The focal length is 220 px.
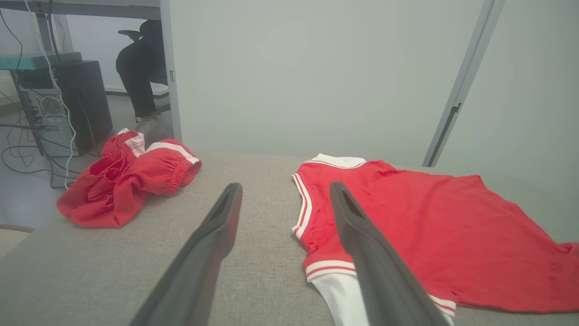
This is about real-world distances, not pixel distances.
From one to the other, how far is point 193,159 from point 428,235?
0.394 meters

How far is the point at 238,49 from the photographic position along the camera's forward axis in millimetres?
702

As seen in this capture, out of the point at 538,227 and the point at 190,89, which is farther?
the point at 190,89

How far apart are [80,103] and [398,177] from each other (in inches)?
63.55

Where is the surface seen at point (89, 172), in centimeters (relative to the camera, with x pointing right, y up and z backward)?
(-25.3, 0.2, -27.3)

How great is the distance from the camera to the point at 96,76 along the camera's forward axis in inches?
53.01

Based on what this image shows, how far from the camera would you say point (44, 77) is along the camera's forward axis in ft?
3.217

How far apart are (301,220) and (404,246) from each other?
0.441 feet

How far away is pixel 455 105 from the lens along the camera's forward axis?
31.84 inches

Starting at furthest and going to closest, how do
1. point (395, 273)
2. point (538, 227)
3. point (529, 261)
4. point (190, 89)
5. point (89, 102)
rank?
point (89, 102) → point (190, 89) → point (538, 227) → point (529, 261) → point (395, 273)

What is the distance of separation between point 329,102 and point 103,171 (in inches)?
26.92

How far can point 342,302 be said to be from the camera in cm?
21.1

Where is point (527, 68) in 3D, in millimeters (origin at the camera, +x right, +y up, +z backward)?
(859, 381, -748)

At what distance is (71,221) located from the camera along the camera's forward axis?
0.277m

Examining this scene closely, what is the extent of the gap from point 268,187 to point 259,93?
0.491 meters

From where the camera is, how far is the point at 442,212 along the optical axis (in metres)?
0.361

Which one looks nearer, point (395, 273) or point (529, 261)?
point (395, 273)

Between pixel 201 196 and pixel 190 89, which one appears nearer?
pixel 201 196

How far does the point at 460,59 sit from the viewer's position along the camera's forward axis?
734 mm

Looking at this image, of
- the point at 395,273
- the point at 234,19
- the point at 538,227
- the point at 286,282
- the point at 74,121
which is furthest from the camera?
the point at 74,121

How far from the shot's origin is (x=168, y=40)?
0.677 metres

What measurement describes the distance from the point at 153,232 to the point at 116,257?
0.045 metres

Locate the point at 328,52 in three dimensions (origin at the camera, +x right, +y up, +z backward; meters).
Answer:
(0.125, 0.394, -0.714)
